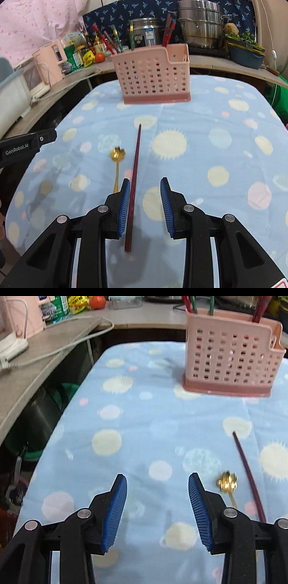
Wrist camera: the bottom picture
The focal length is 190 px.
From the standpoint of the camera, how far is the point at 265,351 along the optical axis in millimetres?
234

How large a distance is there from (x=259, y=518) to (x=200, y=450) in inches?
4.91

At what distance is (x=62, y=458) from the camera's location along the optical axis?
258 millimetres

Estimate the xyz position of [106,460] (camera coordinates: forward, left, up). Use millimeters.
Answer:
(252, 52, -29)

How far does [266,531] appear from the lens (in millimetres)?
64

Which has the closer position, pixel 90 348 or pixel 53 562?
pixel 53 562

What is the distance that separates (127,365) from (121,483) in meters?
0.35

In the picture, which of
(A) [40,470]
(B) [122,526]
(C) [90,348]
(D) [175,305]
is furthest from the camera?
(D) [175,305]

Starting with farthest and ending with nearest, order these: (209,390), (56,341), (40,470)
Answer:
(56,341)
(209,390)
(40,470)

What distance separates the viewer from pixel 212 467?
23.2 cm

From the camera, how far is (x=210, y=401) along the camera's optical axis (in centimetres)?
30.8

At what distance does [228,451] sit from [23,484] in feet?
1.73

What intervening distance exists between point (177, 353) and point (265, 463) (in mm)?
333

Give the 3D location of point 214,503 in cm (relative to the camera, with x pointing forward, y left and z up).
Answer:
(8.5, -3.5, -3.3)

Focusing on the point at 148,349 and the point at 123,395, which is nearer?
the point at 123,395

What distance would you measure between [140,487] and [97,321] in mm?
507

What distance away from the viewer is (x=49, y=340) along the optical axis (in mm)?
402

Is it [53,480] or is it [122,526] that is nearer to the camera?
[122,526]

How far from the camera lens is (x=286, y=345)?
17.25 inches

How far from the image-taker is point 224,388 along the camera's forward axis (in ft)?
1.02

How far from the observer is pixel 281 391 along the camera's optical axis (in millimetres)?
314

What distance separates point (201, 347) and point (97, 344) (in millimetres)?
544

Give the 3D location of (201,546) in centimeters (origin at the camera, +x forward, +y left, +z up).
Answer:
(17.4, -6.1, -11.9)
